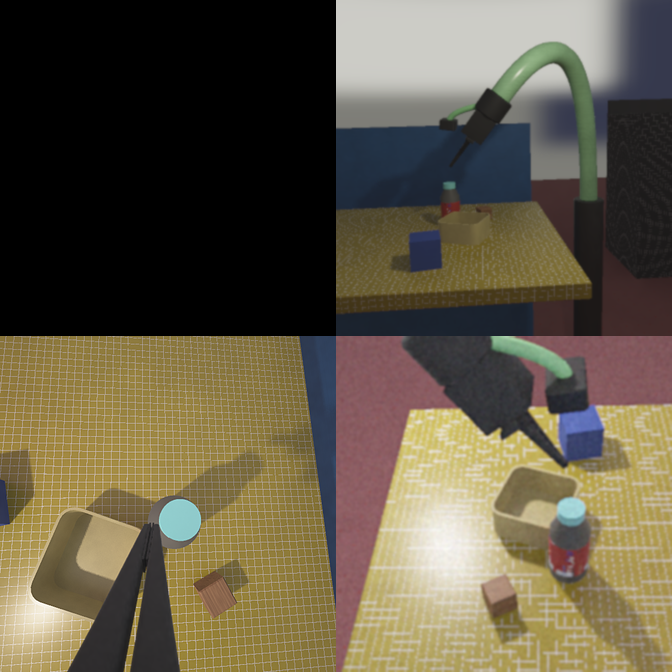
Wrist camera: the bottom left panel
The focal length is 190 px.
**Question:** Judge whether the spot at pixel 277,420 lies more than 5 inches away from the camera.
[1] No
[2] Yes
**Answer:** 2

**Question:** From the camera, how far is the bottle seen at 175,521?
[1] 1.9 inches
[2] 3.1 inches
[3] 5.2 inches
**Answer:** 3

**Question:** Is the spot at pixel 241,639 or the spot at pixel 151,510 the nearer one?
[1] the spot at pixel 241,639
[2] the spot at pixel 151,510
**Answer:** 2

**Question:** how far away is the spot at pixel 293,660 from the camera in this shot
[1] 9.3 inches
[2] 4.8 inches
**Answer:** 1

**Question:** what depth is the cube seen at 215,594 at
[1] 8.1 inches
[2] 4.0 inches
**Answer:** 1

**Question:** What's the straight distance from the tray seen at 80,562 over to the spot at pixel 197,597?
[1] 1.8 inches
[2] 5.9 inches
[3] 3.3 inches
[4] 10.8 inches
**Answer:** 2

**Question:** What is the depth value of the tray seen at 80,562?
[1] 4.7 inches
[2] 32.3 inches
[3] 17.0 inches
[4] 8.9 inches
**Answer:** 4

